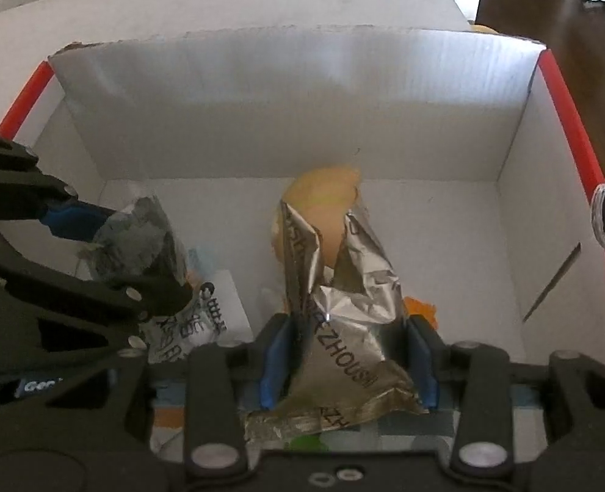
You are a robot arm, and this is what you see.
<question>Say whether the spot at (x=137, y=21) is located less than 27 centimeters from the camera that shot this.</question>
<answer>no</answer>
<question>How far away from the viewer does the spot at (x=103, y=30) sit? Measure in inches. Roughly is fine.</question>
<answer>17 inches</answer>
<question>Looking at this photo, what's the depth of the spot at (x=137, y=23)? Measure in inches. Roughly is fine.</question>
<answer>17 inches</answer>
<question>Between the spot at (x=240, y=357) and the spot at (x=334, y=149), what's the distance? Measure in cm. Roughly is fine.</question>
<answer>19 centimeters</answer>
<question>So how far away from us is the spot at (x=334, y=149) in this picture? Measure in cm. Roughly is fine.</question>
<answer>27 centimeters</answer>
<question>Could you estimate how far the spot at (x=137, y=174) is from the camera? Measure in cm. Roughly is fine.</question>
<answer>30 centimeters</answer>
